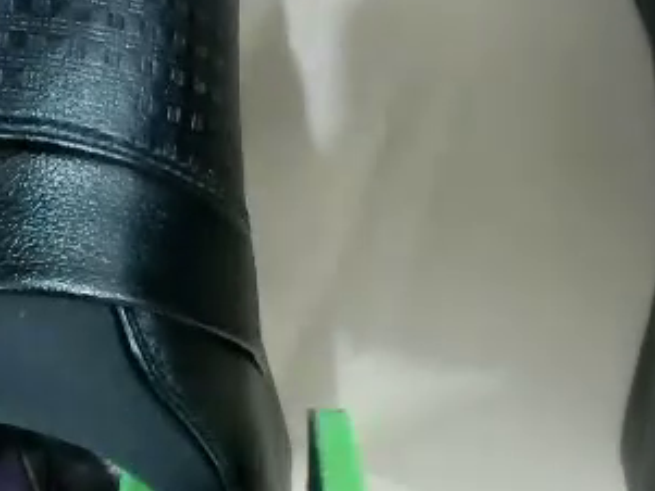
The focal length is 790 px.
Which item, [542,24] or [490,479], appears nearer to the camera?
[542,24]

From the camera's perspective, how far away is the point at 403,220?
0.19m

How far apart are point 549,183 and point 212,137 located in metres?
0.10

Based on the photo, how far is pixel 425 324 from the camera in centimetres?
20.3

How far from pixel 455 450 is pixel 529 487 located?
27mm

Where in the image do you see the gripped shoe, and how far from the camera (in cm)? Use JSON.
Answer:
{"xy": [51, 135], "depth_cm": 11.1}

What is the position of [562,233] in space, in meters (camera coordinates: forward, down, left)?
(0.190, -0.003, -0.058)

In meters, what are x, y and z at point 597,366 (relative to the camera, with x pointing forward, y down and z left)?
(0.205, 0.032, -0.073)

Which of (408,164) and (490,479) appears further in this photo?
(490,479)

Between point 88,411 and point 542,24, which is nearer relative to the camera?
point 88,411

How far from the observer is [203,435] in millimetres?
108

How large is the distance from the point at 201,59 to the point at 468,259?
96 mm

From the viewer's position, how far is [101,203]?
0.354ft

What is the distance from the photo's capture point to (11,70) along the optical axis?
0.366ft

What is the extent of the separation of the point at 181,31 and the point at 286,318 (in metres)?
0.10

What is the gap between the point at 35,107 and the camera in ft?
0.36

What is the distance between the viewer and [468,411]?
212mm

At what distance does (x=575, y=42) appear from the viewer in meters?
0.17
